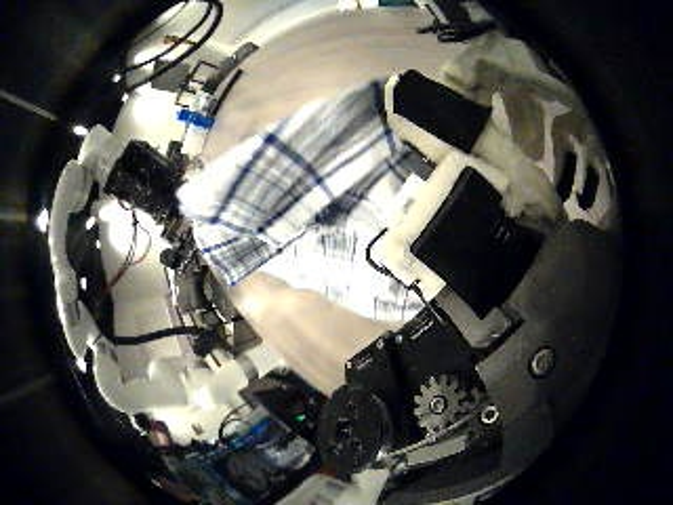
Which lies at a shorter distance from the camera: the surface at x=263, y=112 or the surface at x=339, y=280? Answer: the surface at x=339, y=280
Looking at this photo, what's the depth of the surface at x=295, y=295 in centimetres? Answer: 31.1cm
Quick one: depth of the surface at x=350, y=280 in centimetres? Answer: 22.4cm
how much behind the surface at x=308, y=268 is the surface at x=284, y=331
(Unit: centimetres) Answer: 7.5cm
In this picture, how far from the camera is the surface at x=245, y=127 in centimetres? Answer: 40.1cm
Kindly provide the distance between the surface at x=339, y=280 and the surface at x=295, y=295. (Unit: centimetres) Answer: 12.5cm
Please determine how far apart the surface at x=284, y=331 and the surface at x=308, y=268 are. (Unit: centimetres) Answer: 19.0cm
